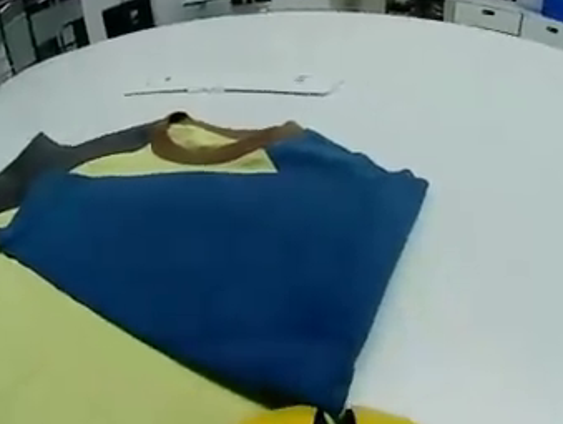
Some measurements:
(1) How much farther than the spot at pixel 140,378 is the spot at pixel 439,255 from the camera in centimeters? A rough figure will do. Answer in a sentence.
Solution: It's 4 cm farther away.
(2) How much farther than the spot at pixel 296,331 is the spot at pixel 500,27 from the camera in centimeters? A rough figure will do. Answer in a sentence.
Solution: It's 136 cm farther away.
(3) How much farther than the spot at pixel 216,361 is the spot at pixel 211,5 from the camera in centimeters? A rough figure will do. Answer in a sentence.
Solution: It's 222 cm farther away.
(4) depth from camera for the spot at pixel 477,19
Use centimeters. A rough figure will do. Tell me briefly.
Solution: Approximately 153 cm.
